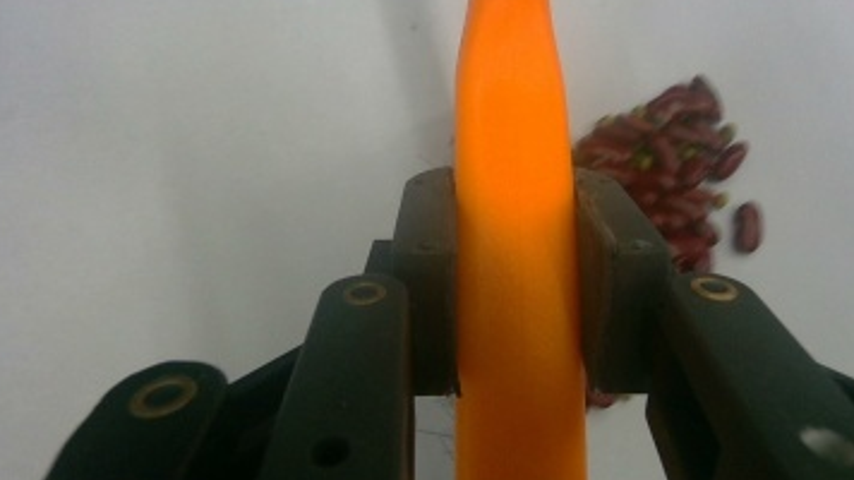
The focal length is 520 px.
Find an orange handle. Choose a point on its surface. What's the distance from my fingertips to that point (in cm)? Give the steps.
Where the fingertips would meet: pixel (510, 248), depth ≈ 11.2 cm
Orange handle: pixel (521, 428), depth ≈ 8.4 cm
Ahead = object depth - fingertip depth = 8.4 - 11.2 = -2.8 cm
Right of the fingertips ≈ 0.0 cm
Down from the fingertips ≈ 2.7 cm
Distance = sqrt(ahead^2 + right^2 + down^2) = sqrt((-2.8)^2 + 0.0^2 + 2.7^2) = 3.9 cm
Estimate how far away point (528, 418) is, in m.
0.084
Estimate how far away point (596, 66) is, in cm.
17.5
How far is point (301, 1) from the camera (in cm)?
18.3
